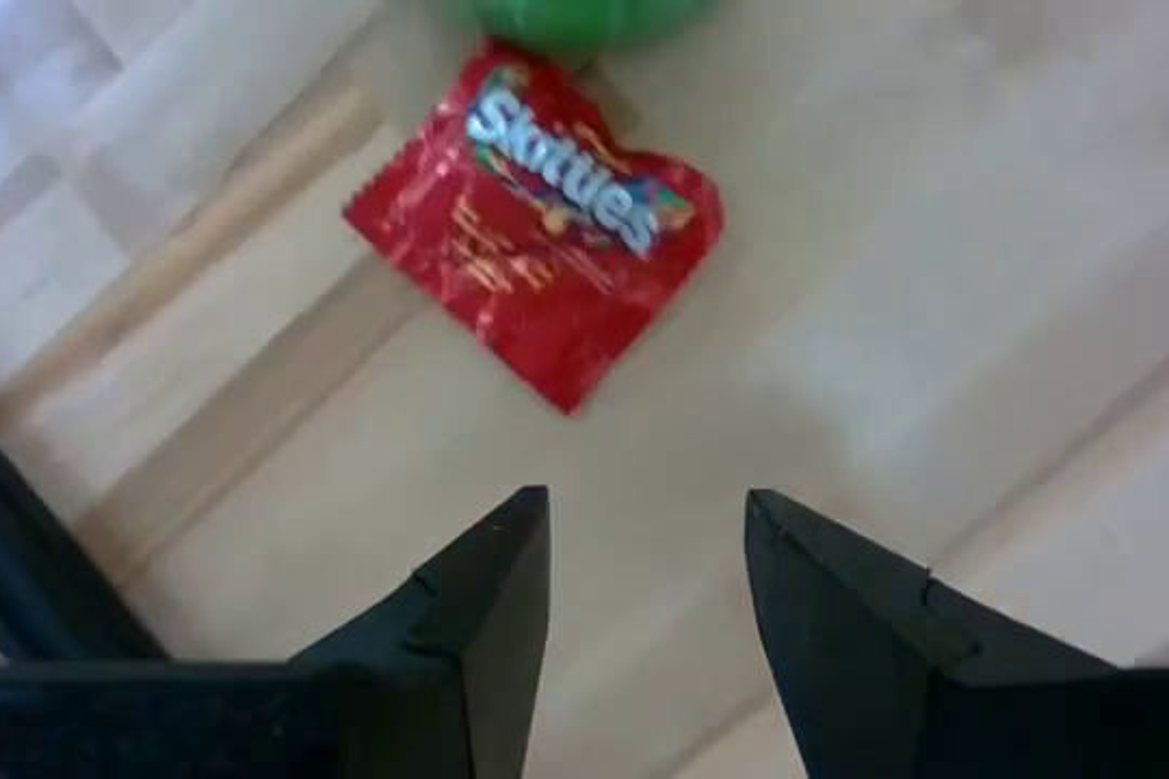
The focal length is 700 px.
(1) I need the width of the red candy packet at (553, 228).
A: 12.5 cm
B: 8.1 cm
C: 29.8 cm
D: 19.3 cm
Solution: B
